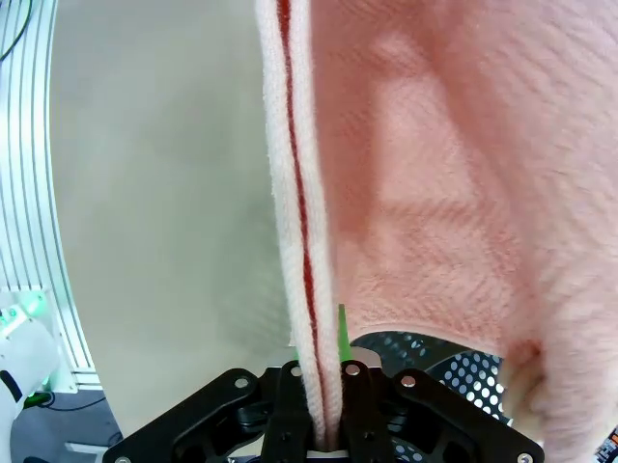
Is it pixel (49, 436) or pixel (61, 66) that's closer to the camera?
Pixel (61, 66).
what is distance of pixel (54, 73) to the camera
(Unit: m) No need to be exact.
0.34 m.
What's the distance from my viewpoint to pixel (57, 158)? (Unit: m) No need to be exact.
0.37 m.
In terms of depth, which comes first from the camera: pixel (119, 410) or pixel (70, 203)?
Pixel (70, 203).
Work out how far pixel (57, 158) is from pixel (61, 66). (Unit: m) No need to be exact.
0.13 m.
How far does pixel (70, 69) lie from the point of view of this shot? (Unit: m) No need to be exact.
0.34 m.
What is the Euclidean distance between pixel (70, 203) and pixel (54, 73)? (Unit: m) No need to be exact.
0.18 m.
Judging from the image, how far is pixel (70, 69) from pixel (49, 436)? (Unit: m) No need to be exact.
2.17 m.
